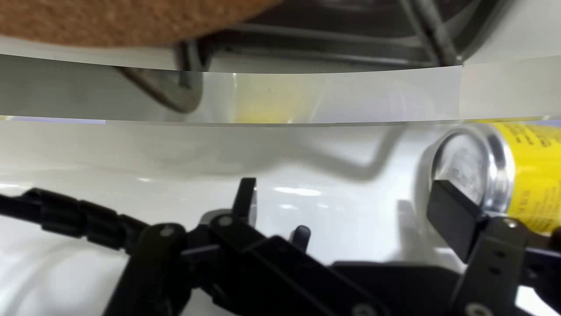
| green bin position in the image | green bin not found |
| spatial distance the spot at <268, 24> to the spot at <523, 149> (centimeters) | 11.6 |
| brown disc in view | yes |
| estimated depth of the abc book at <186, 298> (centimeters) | no abc book visible |
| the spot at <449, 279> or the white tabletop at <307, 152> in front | spot at <449, 279> |
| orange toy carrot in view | no |
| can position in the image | <537, 176> |
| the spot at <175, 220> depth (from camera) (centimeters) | 19.3 |
